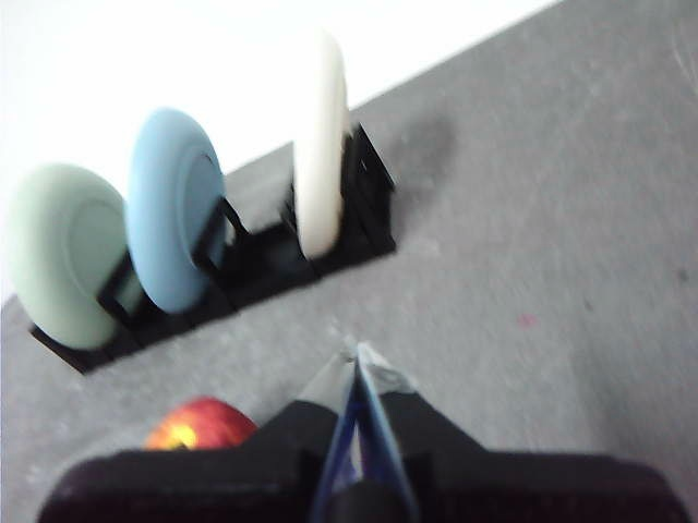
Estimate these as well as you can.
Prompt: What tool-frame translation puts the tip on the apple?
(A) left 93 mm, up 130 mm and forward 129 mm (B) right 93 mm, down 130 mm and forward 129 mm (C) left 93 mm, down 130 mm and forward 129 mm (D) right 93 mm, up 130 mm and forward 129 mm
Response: C

